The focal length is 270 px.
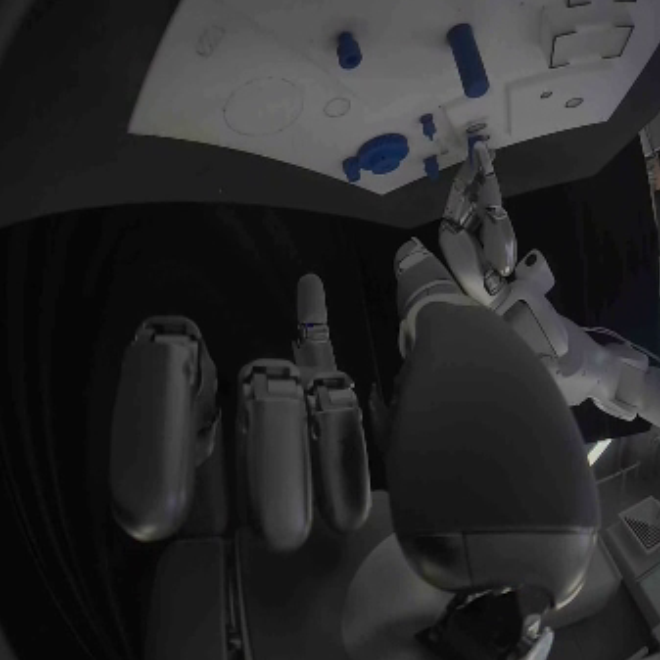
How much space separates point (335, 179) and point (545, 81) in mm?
272

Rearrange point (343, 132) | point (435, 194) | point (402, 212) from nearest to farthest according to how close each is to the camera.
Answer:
point (343, 132) → point (435, 194) → point (402, 212)

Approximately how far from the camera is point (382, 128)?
0.791ft

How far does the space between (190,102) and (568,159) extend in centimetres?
60.3

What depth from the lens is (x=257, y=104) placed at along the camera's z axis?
0.566 feet

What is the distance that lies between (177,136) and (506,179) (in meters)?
0.579

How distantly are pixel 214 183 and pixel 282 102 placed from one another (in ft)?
0.424

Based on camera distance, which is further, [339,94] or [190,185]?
[190,185]

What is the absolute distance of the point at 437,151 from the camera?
1.009ft

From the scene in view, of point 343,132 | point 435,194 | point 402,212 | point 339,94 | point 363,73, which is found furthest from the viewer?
point 402,212

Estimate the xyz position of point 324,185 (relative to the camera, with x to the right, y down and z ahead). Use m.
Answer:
(-0.012, -0.166, 0.359)

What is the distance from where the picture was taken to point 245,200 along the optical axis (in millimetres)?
334

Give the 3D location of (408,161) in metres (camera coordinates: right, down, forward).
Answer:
(0.104, -0.190, 0.330)

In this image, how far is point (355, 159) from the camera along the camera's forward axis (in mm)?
289

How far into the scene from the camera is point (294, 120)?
0.203m

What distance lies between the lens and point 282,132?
21.5 centimetres

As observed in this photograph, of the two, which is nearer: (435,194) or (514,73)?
(514,73)

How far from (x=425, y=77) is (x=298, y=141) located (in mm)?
131

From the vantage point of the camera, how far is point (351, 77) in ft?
0.488

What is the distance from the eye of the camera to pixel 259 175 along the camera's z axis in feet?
0.926

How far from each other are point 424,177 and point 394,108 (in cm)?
21.7

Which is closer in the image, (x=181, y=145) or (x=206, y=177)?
(x=181, y=145)

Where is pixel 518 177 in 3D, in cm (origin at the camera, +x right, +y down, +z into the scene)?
(39.5, -27.3, 43.8)
